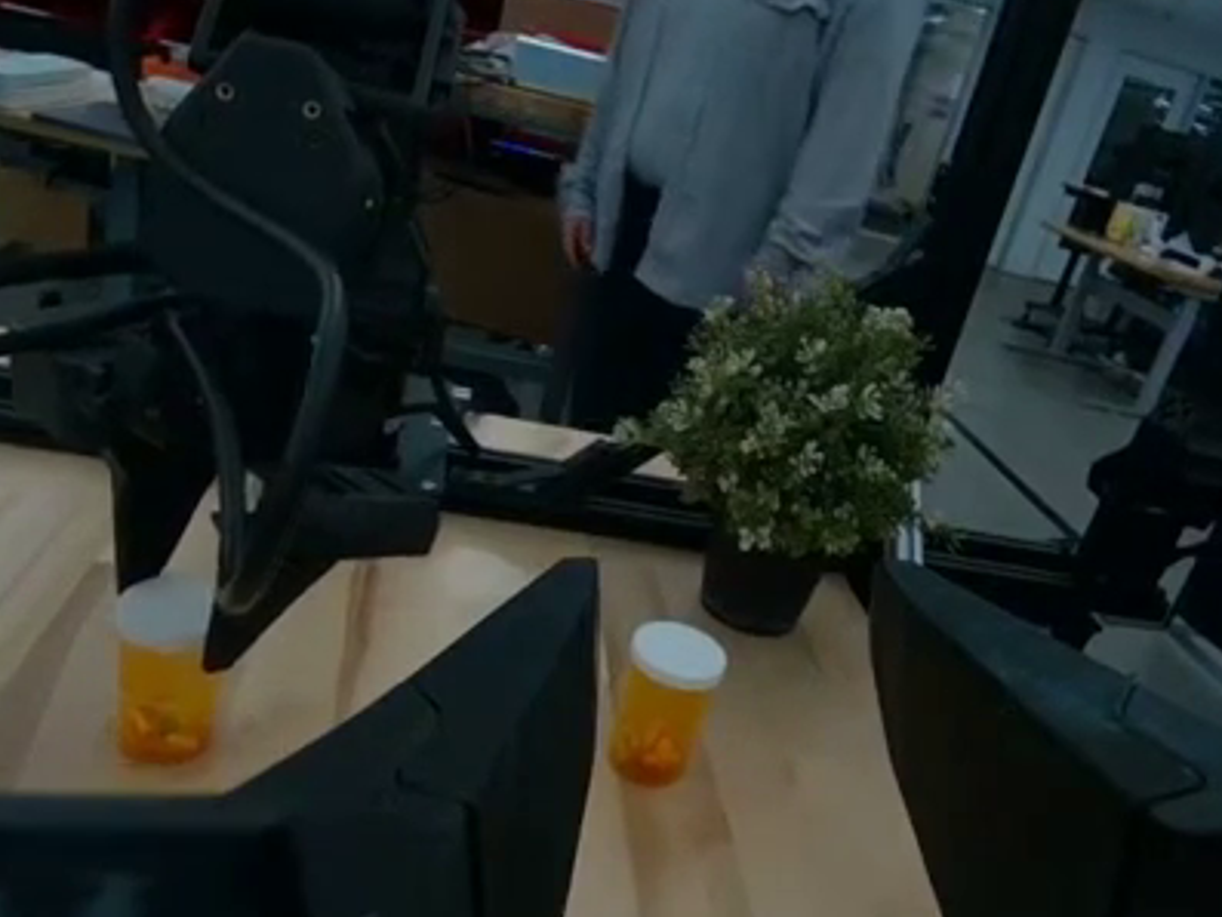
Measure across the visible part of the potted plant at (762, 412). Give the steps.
Actual span ≈ 15.6 cm
Edges: (694, 337), (877, 541)
Span in the image = √((877 - 694)² + (541 - 337)²) = 274 px
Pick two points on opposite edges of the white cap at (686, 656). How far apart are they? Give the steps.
Actual span ≈ 4.5 cm
Edges: (632, 656), (724, 656)
Span in the image = 724 - 632 = 92 px
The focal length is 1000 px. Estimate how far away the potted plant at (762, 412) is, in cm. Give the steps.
Distance = focal length × actual span / span in the image = 1000 × 15.6 / 274 = 56.9 cm
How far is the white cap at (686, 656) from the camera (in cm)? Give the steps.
Distance = focal length × actual span / span in the image = 1000 × 4.5 / 92 = 48.9 cm
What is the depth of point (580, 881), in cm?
41.3
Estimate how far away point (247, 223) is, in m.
0.280
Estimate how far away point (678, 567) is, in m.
0.690
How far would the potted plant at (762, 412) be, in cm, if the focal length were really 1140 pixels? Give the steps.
Distance = focal length × actual span / span in the image = 1140 × 15.6 / 274 = 64.9 cm
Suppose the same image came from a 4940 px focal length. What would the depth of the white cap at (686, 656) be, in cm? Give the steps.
Distance = focal length × actual span / span in the image = 4940 × 4.5 / 92 = 241.6 cm
